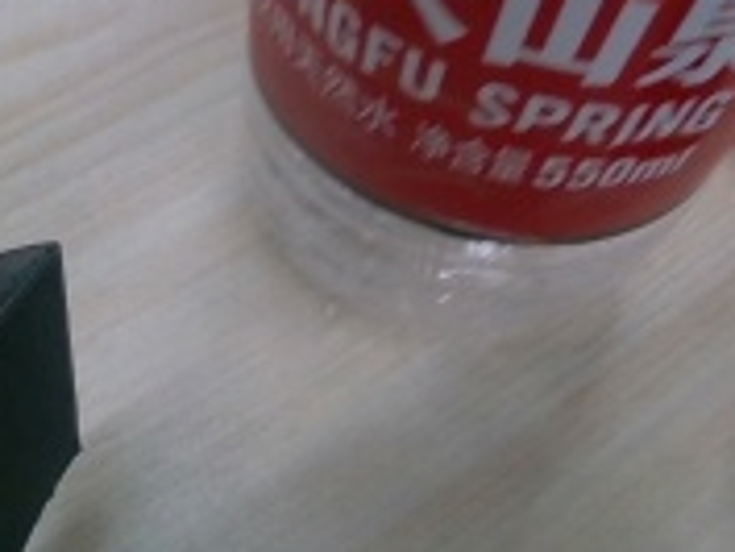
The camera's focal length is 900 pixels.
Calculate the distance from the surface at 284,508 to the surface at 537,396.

About 1.6 inches apart.

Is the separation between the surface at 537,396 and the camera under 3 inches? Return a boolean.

False

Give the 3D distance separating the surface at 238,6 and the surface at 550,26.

Just about 3.9 inches.

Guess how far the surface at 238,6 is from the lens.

Maybe 6.3 inches.

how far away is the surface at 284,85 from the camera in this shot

It's about 3.8 inches away.

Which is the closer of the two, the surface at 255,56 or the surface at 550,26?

It looks like the surface at 550,26 is nearer.

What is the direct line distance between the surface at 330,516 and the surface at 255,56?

2.4 inches

